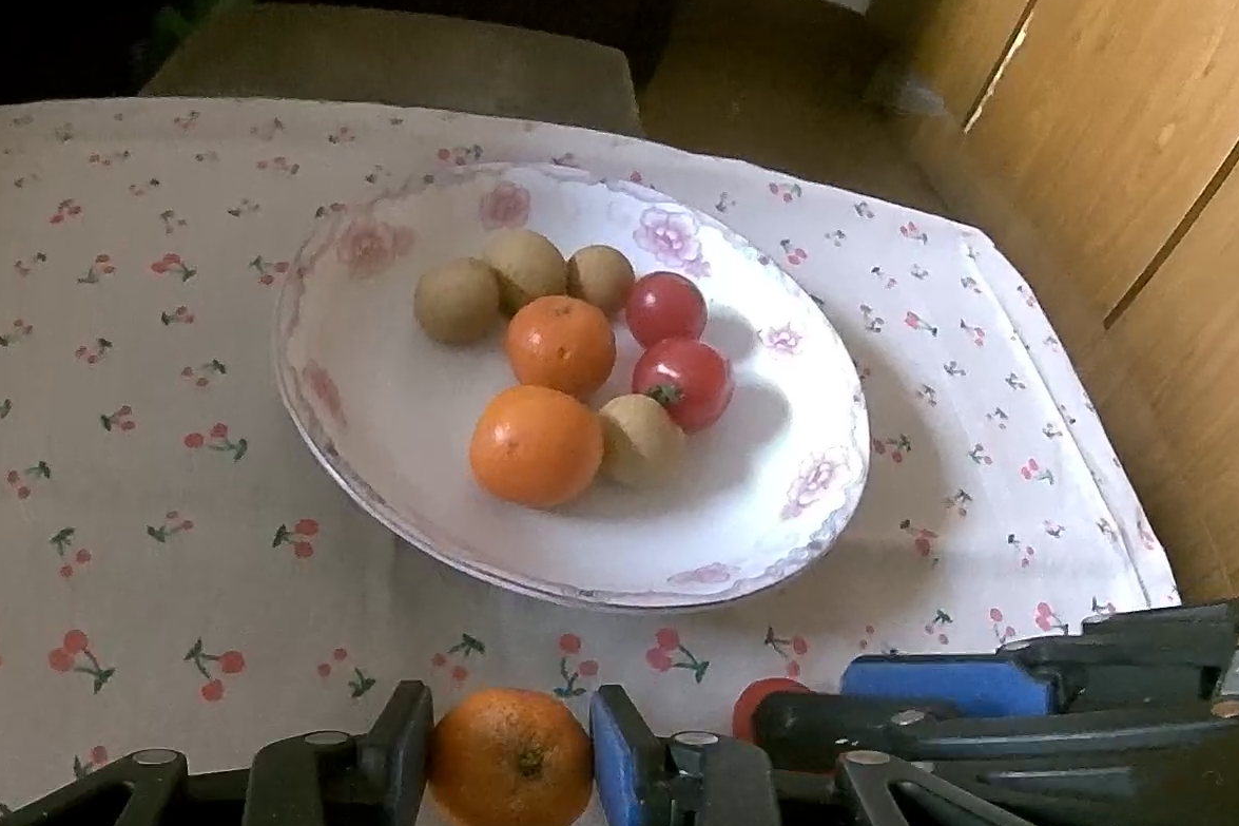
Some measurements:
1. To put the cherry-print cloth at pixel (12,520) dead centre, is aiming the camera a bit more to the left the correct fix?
yes
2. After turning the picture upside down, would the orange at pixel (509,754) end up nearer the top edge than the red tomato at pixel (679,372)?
yes
